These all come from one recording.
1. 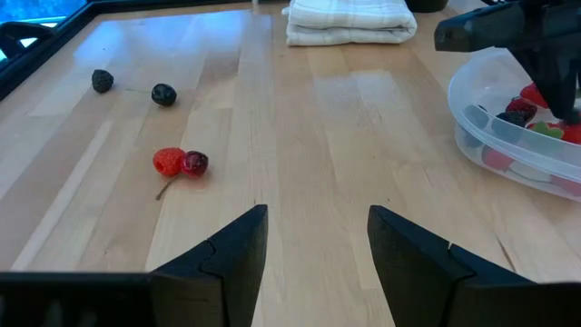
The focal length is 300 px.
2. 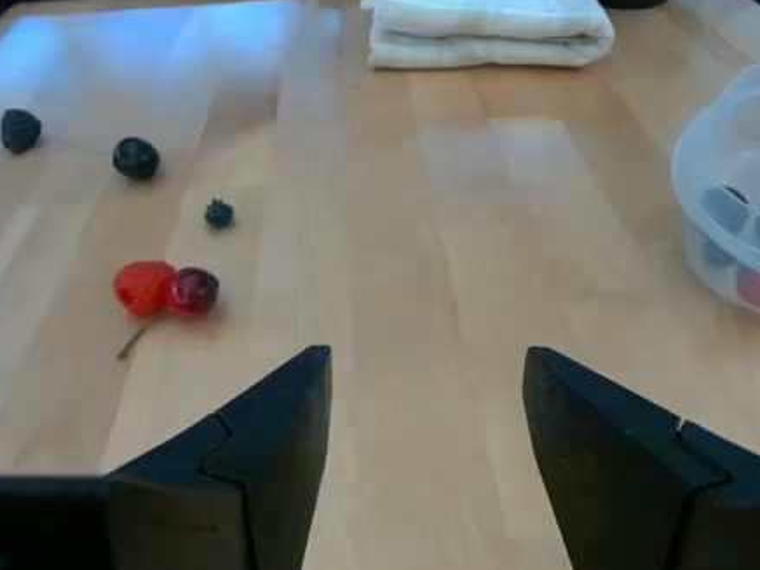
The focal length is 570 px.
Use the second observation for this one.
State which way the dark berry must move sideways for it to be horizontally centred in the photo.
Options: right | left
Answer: right
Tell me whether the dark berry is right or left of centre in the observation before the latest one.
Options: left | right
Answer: left
